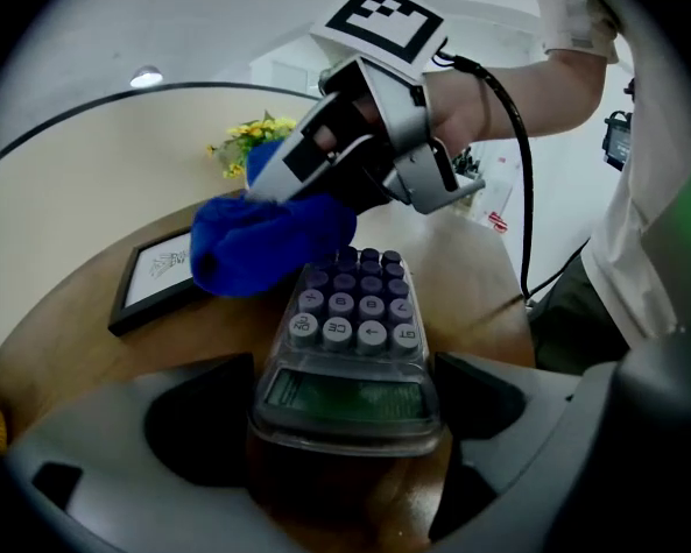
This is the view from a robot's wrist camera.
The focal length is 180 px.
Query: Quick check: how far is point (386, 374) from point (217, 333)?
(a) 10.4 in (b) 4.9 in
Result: (b)
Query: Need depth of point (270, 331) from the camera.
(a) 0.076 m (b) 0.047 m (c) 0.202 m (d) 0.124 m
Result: (d)
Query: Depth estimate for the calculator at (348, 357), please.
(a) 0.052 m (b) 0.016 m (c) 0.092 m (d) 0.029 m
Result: (c)
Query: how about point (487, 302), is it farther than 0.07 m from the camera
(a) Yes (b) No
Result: (a)
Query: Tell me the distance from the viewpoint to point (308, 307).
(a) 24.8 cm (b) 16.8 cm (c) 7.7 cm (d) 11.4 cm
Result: (d)
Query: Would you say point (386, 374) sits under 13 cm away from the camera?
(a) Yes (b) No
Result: (a)
